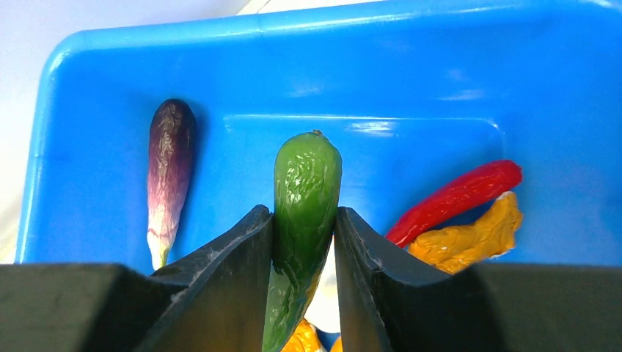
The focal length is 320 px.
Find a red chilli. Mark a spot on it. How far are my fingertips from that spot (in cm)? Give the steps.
Where the fingertips would meet: pixel (303, 213), depth ≈ 14.9 cm
Red chilli: pixel (495, 177), depth ≈ 22.6 cm
Ahead = object depth − fingertip depth = 22.6 − 14.9 = 7.7 cm
Right of the fingertips ≈ 13.7 cm
Down from the fingertips ≈ -1.6 cm
Distance = √(ahead² + right² + down²) = √(7.7² + 13.7² + (-1.6)²) = 15.8 cm
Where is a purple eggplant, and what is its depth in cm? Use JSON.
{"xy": [174, 124], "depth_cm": 30.6}
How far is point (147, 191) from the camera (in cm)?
31.8
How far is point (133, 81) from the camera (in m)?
0.284
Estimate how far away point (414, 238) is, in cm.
24.7
